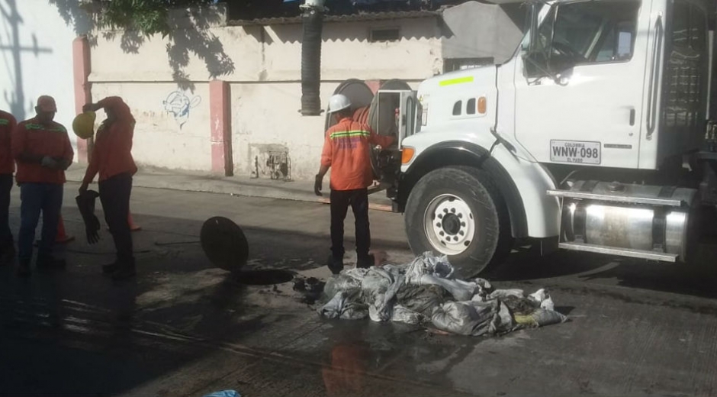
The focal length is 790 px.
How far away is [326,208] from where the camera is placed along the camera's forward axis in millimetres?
11977

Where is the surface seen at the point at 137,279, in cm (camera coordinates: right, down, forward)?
(-208, 76, 743)

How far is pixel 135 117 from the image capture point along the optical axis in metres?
16.1

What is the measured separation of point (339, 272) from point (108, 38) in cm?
1125

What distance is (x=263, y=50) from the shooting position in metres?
14.5

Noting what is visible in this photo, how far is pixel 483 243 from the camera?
22.5ft

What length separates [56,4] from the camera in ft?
56.6

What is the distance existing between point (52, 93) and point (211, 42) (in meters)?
4.89

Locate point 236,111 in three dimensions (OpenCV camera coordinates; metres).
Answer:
(-2.32, -1.65, 15.00)

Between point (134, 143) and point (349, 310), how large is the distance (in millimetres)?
11738

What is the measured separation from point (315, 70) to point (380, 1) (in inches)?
184

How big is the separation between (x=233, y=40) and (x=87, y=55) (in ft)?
13.3

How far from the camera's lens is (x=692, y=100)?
22.6 feet

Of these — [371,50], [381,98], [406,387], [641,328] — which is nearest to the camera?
[406,387]

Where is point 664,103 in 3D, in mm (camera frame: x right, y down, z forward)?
(2438, -756, 6273)

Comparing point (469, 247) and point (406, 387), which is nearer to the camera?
point (406, 387)

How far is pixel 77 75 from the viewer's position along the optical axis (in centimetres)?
1711

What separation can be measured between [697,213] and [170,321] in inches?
169

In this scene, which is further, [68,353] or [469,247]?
[469,247]

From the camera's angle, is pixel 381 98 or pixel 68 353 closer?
pixel 68 353

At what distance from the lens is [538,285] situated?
7.07m

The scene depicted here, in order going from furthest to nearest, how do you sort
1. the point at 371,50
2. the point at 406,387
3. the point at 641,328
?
the point at 371,50 → the point at 641,328 → the point at 406,387

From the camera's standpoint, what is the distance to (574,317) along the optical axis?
6066 mm
